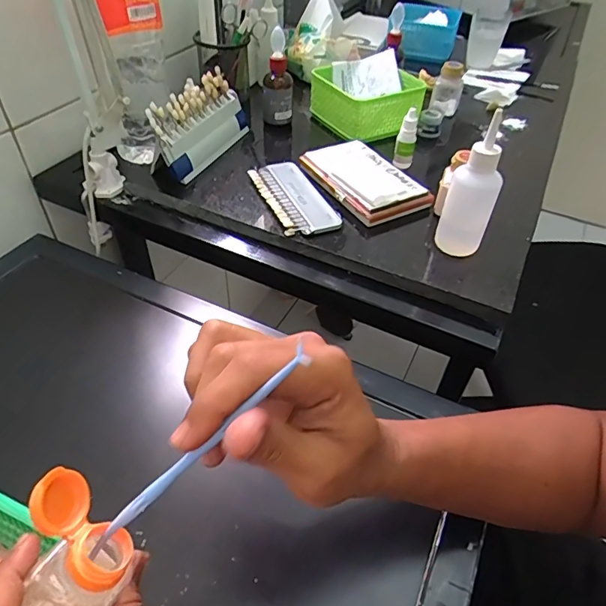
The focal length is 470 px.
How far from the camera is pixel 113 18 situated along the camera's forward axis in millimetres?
555

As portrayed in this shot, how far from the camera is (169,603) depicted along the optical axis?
0.335 m

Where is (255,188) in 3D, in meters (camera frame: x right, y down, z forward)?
(-0.059, -0.141, 0.584)

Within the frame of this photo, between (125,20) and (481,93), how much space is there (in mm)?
598

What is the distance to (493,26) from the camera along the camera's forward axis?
2.991 ft

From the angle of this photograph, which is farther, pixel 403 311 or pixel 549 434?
pixel 403 311

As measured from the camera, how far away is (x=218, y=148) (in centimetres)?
63.2

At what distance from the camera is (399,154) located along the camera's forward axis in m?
0.627

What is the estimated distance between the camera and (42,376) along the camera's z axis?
0.548 m

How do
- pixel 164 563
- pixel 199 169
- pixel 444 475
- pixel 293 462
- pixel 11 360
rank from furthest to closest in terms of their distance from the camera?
pixel 199 169 > pixel 11 360 > pixel 164 563 > pixel 444 475 > pixel 293 462

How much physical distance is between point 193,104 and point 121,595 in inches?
20.96

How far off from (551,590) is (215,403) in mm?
479

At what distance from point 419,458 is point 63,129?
0.610 meters

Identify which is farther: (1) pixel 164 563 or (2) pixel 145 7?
(2) pixel 145 7

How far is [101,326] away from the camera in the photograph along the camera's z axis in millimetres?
553

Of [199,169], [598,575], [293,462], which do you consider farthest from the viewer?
[199,169]

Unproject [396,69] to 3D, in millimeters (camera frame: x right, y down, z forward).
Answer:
(139, -348, 705)

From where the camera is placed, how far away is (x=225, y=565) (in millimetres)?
353

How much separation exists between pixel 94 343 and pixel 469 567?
44.5cm

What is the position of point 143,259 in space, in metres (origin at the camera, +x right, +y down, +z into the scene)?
(-0.285, -0.077, 0.846)

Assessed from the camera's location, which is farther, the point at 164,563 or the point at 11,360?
the point at 11,360

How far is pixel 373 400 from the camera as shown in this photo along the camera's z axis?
1.507 ft

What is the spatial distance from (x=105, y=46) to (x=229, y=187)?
19.6 centimetres
